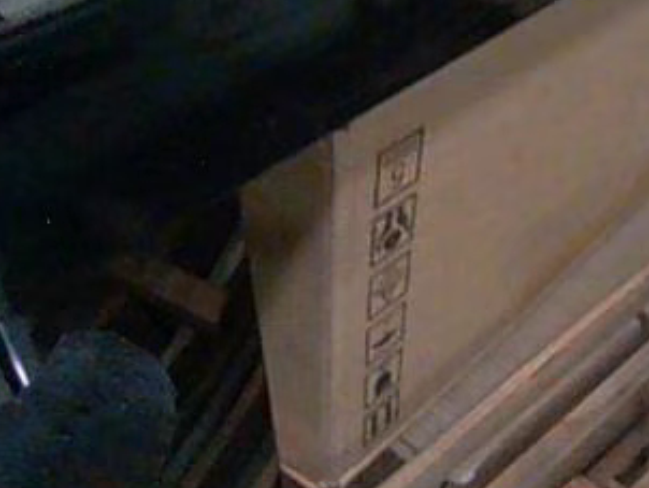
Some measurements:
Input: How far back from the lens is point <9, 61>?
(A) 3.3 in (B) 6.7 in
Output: (B) 6.7 in
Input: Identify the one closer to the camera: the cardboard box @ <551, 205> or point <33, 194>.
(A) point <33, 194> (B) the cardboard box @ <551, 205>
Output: (A) point <33, 194>
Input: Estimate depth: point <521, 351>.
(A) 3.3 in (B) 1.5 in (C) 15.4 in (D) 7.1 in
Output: (C) 15.4 in
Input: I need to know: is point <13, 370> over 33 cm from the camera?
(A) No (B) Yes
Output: (A) No
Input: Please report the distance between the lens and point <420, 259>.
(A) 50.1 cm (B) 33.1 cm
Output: (B) 33.1 cm
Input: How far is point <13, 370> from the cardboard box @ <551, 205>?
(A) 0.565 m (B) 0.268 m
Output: (B) 0.268 m
